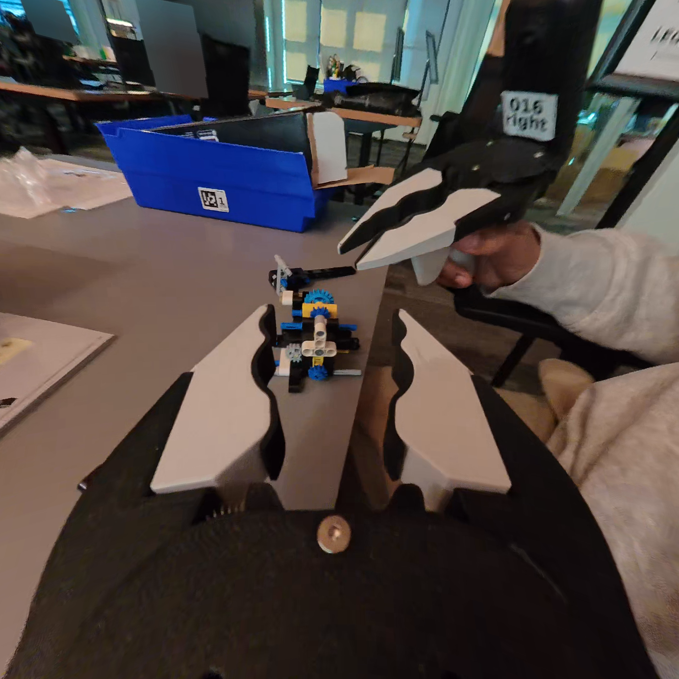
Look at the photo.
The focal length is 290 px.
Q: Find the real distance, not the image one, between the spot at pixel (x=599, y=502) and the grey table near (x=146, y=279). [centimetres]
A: Estimated: 39.4 cm.
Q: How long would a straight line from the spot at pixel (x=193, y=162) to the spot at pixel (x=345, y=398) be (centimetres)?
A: My estimate is 38.1 cm.
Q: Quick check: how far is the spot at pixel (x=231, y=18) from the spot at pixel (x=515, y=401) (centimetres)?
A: I get 645.3 cm.
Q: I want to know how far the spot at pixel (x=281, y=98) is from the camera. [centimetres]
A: 145.6 cm.
